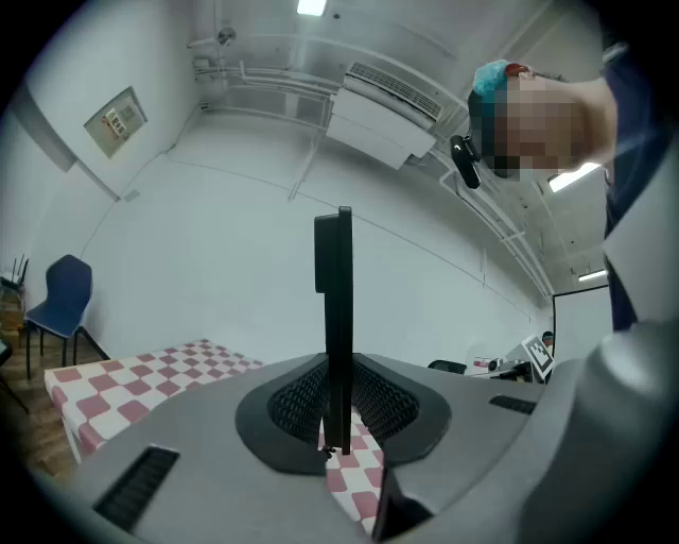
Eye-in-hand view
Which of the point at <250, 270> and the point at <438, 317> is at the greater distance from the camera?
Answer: The point at <438, 317>.
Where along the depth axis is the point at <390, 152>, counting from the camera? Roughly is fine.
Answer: 5 ft.
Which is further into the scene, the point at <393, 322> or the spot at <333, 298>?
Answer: The point at <393, 322>.
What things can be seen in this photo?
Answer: A gripper, a tall black object, a table, a chair, a person, ceiling lights and pipes.
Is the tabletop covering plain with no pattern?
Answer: No, the tabletop covering has a checkered pattern.
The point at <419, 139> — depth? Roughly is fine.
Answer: 4 ft.
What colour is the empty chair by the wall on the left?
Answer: The chair is dark blue.
